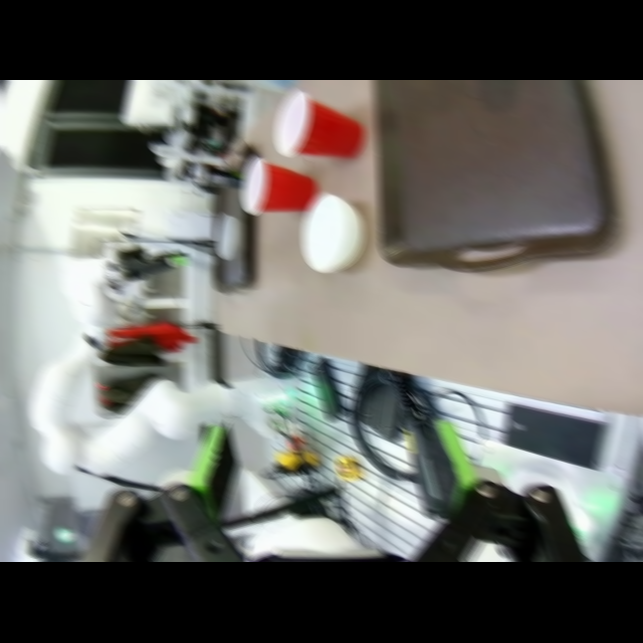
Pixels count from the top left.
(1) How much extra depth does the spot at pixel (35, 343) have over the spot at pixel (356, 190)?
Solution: around 2.62 m
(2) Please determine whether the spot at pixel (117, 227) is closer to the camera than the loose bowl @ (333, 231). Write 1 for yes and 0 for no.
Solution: 0
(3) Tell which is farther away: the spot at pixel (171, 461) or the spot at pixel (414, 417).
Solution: the spot at pixel (171, 461)
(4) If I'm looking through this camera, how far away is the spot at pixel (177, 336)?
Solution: around 3.90 m
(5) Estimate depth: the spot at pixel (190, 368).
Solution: around 4.15 m
